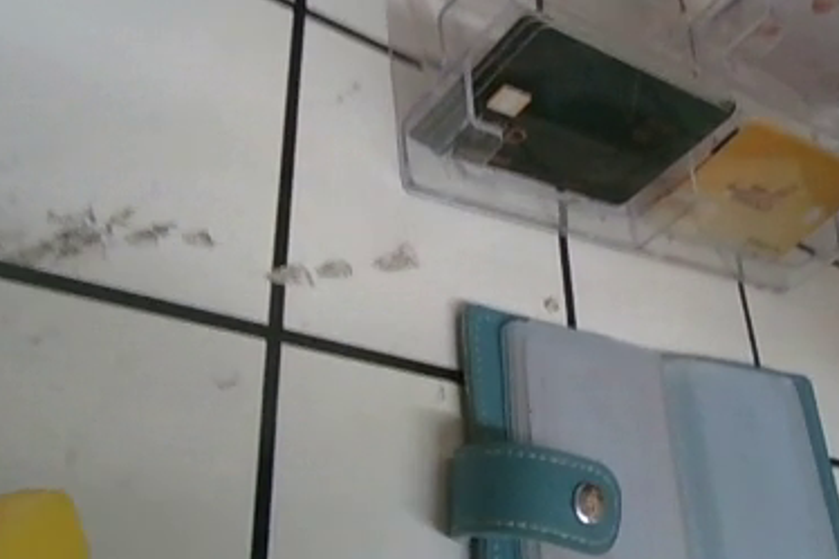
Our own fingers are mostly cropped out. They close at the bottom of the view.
> Is the orange-yellow card near (766, 180) on the gripper's right or left side?
Right, judging by the image.
> Is the dark card near (597, 129) on the gripper's right or left side?
Right, judging by the image.
> find the forward offset of the dark card near (597, 129) from the fingertips along the gripper's axis
That'd be 18.7 centimetres.
> Depth estimate for the orange-yellow card near (766, 180), please.
Its depth is about 32.2 centimetres.
